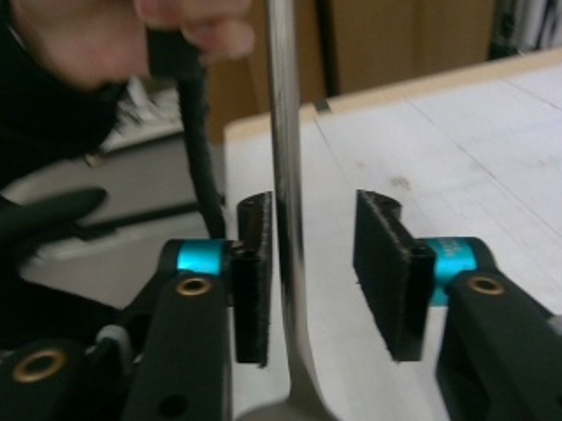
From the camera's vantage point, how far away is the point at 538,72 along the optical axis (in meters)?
0.498

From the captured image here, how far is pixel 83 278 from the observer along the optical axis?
1.474m

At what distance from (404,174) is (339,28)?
1.451 meters

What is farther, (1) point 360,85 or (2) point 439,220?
(1) point 360,85

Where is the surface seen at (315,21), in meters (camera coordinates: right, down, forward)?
(0.148, -0.816, 1.646)

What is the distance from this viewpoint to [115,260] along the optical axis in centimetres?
152.2

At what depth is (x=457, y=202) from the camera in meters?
0.330

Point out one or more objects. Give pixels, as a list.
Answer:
- metal shank (281, 158)

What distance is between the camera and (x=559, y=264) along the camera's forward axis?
0.858 ft

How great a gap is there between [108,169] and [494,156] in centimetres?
213.4

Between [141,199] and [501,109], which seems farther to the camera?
[141,199]

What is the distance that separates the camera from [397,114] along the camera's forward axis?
0.481 metres

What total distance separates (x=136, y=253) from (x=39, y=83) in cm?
142.9

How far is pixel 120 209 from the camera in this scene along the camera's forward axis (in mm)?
1766

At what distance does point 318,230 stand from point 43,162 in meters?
0.216

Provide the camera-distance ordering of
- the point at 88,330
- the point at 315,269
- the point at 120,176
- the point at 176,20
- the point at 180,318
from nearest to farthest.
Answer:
the point at 180,318 → the point at 176,20 → the point at 315,269 → the point at 88,330 → the point at 120,176

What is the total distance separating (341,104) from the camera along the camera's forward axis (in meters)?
0.551

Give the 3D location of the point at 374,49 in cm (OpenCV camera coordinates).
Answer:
(42.0, -71.9, 170.7)
